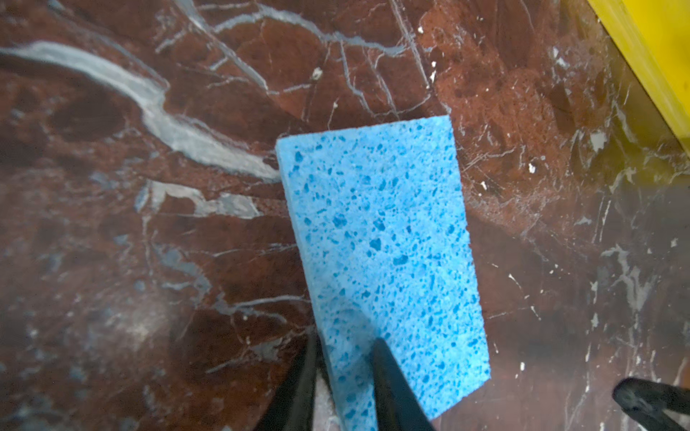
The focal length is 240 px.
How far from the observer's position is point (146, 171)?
7.8cm

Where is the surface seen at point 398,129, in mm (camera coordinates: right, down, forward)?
(22, -31, 96)

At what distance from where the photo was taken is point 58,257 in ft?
0.231

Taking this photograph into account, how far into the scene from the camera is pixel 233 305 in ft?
0.289

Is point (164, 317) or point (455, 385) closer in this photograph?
point (164, 317)

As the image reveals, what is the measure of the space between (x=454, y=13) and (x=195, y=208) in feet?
0.485

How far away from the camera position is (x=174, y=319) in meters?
0.082

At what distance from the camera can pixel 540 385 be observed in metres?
0.157

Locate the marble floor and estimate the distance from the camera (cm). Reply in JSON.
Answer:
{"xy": [149, 261], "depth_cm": 7.9}

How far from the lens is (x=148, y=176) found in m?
0.078

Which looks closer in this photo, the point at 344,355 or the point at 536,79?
the point at 344,355

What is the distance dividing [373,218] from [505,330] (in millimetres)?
117

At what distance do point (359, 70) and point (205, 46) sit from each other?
0.059 m

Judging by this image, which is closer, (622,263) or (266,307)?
(266,307)

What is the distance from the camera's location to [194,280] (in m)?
0.083

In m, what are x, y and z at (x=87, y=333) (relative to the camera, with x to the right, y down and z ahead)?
(-0.078, 0.034, 0.073)

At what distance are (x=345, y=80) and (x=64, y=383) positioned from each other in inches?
5.25

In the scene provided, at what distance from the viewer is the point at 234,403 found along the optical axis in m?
0.089
